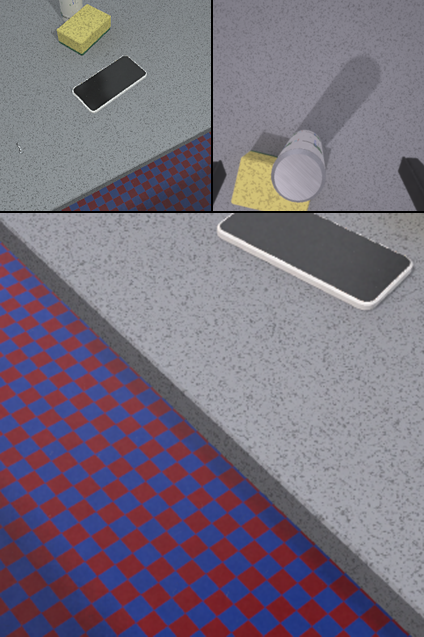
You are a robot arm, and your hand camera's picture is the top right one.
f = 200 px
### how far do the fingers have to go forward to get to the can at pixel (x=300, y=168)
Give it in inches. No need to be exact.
around 2 inches

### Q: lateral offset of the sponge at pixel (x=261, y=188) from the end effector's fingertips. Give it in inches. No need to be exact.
left by 3 inches

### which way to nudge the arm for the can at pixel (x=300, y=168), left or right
left

